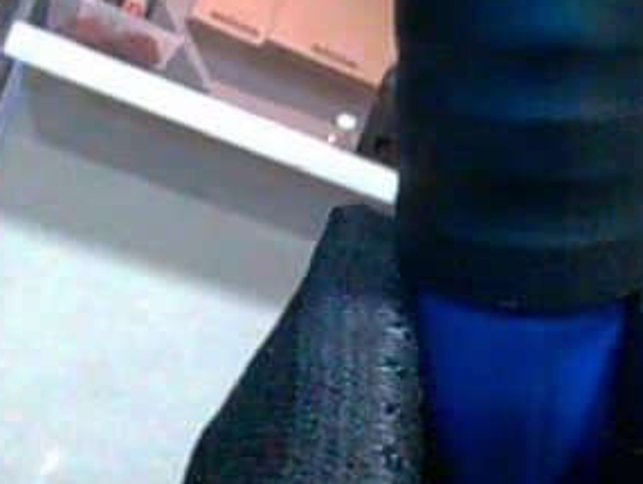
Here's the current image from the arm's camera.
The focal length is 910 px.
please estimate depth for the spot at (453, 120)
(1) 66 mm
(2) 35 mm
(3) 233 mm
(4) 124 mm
1
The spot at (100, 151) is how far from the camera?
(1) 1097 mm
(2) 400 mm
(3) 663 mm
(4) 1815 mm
1
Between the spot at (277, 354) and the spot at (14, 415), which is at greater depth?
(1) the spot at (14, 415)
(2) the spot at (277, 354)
1
